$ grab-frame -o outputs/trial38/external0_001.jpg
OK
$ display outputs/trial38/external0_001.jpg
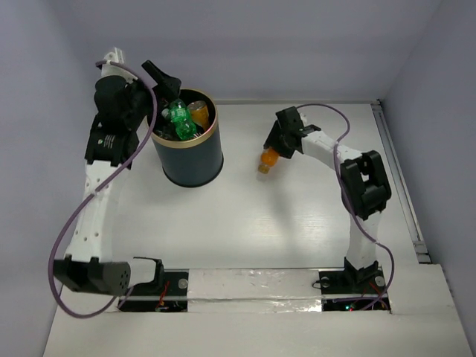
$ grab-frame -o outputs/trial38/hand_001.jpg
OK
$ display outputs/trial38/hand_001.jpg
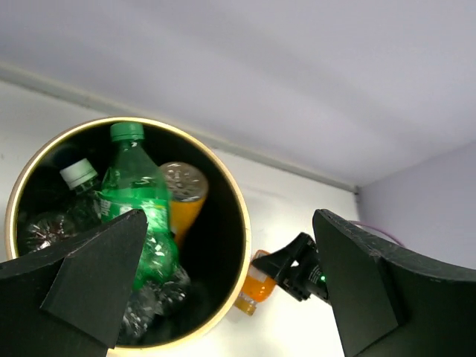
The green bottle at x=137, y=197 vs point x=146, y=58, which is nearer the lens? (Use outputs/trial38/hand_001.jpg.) green bottle at x=137, y=197
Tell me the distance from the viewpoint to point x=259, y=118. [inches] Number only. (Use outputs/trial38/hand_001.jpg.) 26.2
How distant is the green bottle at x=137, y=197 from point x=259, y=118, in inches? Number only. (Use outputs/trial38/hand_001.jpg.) 17.9
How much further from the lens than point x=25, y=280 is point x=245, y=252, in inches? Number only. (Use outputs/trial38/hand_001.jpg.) 9.9
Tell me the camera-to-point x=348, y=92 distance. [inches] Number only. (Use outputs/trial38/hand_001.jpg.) 23.7
